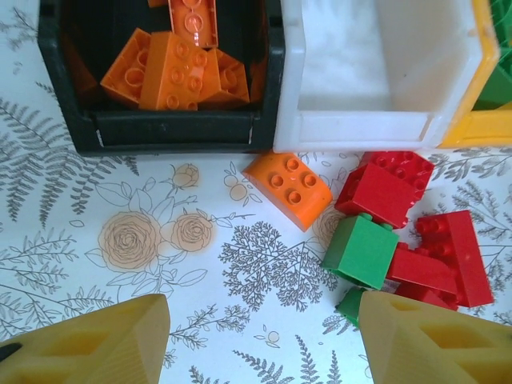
> If you spun the picture half a turn, which of the orange brick near (173, 80) or the orange lego near (280, 175) would sit lower in the frame?
the orange brick
> Someone told to hand over the left one of the orange lego near (280, 175) and the orange brick near (173, 80), as seen in this photo, gives the orange lego near (280, 175). Was that wrong?
yes
> If this photo were cropped to just its right half, would most of the orange brick near (173, 80) survive the crop?
no
> If you scatter-plot the objects' pixel coordinates on matplotlib's default y-up axes without inverting them, which of the orange lego near (280, 175) or the orange brick near (173, 80) is plotted lower?
the orange brick
